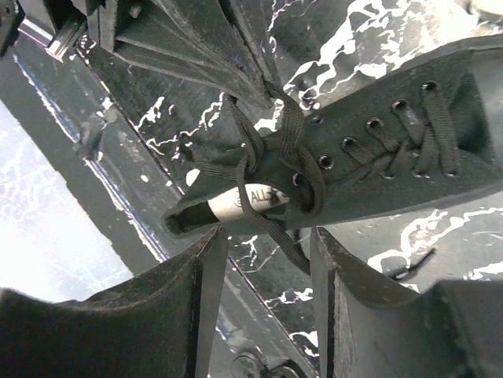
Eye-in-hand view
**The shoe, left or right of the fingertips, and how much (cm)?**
That's 9.7 centimetres to the right.

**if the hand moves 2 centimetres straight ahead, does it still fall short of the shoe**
Yes.

